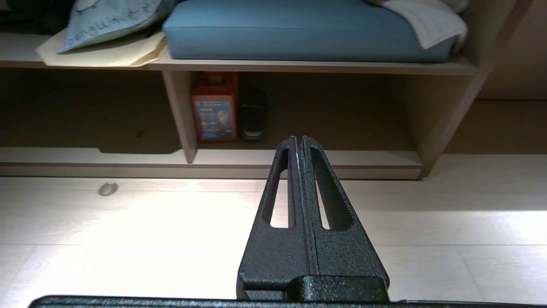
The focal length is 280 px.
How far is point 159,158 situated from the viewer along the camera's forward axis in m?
0.93

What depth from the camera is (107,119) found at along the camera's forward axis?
107.1cm

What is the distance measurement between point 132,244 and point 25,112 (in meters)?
0.79

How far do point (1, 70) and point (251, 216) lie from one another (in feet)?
3.81

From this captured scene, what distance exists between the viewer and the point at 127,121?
3.486 feet

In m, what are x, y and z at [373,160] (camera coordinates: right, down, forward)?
(0.334, 0.020, 0.947)

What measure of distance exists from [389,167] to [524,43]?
86.7 cm

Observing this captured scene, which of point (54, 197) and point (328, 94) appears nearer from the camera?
point (54, 197)

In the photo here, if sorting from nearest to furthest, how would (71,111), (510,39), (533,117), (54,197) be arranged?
1. (510,39)
2. (54,197)
3. (71,111)
4. (533,117)

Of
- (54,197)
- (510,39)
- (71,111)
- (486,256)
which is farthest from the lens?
(71,111)

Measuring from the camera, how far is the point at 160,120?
1.07 metres

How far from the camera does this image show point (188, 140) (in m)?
0.86

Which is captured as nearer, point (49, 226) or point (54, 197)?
point (49, 226)

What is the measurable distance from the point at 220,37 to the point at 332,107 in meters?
0.63

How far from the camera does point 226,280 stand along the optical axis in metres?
0.73

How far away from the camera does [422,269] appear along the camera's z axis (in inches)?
29.90

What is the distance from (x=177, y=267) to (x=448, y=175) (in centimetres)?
95.7

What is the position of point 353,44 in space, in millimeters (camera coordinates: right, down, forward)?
(187, -264, 669)

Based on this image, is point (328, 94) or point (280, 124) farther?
point (328, 94)

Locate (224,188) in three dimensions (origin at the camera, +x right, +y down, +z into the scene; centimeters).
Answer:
(-17.1, 11.4, 93.9)

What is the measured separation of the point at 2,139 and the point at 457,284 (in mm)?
1541

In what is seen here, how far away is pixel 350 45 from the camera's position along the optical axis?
670 mm

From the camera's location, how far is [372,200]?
0.92 meters
